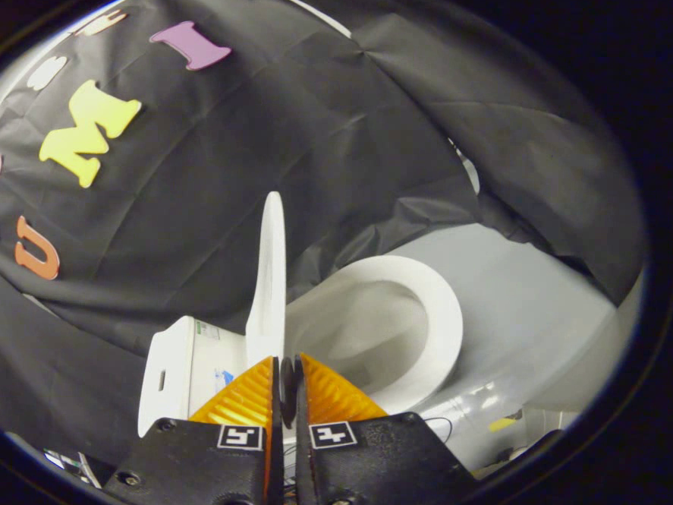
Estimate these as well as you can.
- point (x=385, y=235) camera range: 114 cm.
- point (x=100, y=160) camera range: 46 cm.
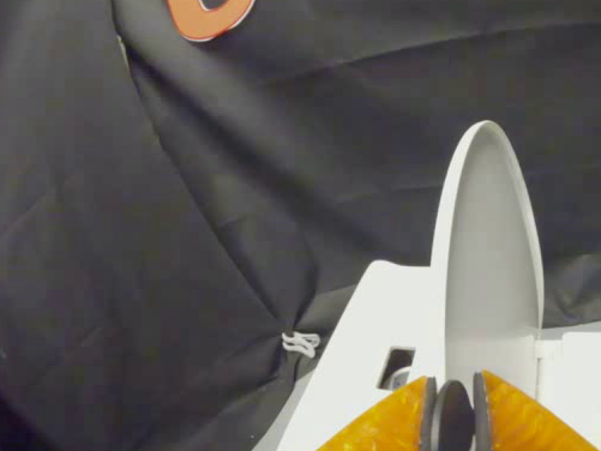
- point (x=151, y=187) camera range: 112 cm.
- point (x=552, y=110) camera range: 67 cm.
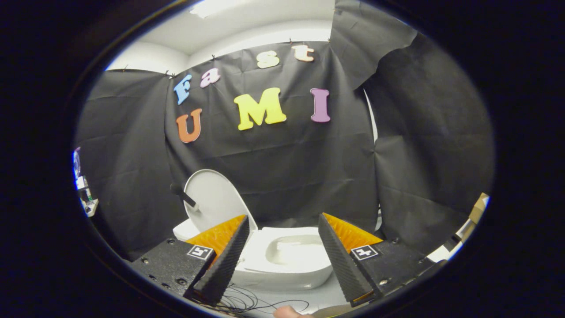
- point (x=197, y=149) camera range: 115 cm.
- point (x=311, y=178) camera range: 115 cm.
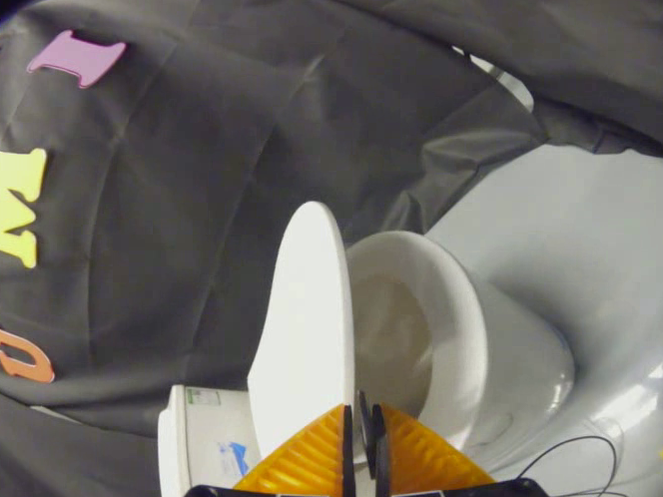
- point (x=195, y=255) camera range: 91 cm.
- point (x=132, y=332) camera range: 93 cm.
